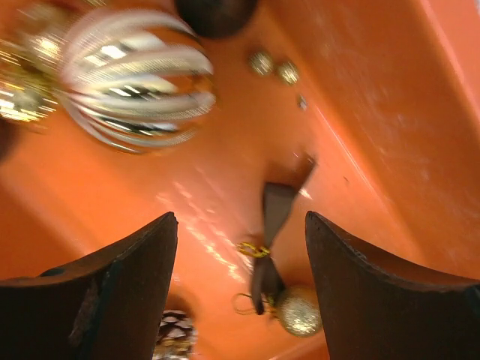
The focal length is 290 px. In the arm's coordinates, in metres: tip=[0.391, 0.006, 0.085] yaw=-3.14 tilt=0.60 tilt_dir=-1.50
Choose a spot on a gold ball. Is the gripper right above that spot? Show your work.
Gold ball: at (297, 309)
Going straight down, the gripper lands at: (245, 185)
Error right in the image ≈ 0.039 m
Error up in the image ≈ -0.086 m
Image right, in the arm's axes = (cos(yaw), sin(yaw)) = (cos(-3.14), sin(-3.14)) = (-1.000, -0.002)
Image up, in the arm's axes = (-sin(yaw), cos(yaw)) = (0.002, -1.000)
Move = error right · image right + error up · image up = 0.039 · (-1.000, -0.002) + (-0.086) · (0.002, -1.000) = (-0.039, 0.086) m
Target = tip + move = (0.391, 0.006) + (-0.039, 0.086) = (0.352, 0.092) m
Distance to move = √((-0.039)² + 0.086²) = 0.094 m
Lined up (within 0.02 m)? 0.094 ≥ 0.02, so no
